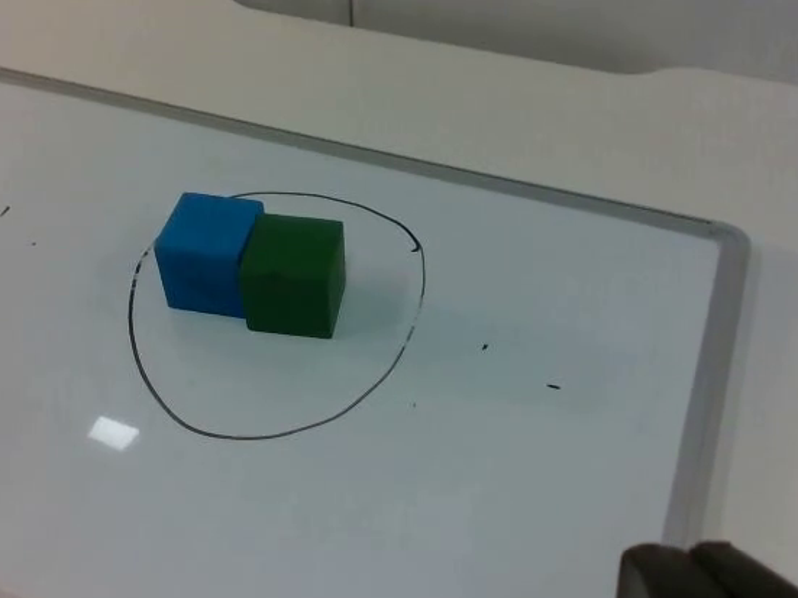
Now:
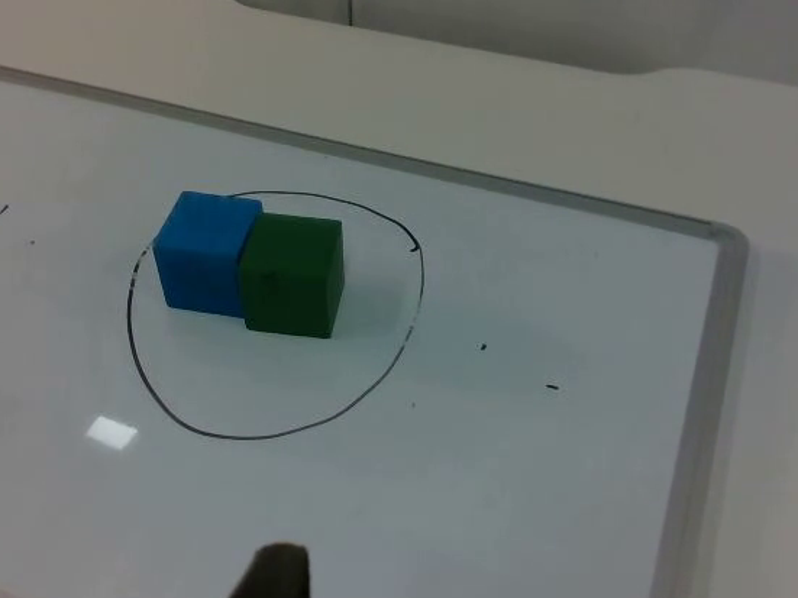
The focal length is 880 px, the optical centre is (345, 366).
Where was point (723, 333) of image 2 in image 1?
[725, 333]
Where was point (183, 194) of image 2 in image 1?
[184, 195]
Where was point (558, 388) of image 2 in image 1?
[559, 388]
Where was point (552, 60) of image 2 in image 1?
[553, 60]
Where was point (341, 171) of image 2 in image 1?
[341, 172]
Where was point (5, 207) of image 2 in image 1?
[6, 209]
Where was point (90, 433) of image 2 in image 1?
[92, 434]
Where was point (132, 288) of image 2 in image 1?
[133, 289]
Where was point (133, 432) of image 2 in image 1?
[135, 432]
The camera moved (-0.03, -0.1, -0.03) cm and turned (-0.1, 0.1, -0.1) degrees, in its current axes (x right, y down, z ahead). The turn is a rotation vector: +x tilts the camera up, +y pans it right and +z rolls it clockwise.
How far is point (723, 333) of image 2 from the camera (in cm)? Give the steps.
Match in image 1: (725, 333)
Lens distortion: small
With the camera's turn undone = (725, 333) rotated by (0.1, -0.1, 0.1) degrees = (723, 332)
Parallax in y = 332 - 333 = -1 px, too small to triangulate
Depth by eye ~ 50.5 cm
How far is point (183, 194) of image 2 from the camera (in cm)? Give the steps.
Match in image 1: (184, 195)
Lens distortion: small
With the camera's turn undone = (184, 195) rotated by (0.1, -0.1, 0.1) degrees = (183, 193)
Parallax in y = 193 - 194 = -1 px, too small to triangulate
Depth by eye ~ 51.5 cm
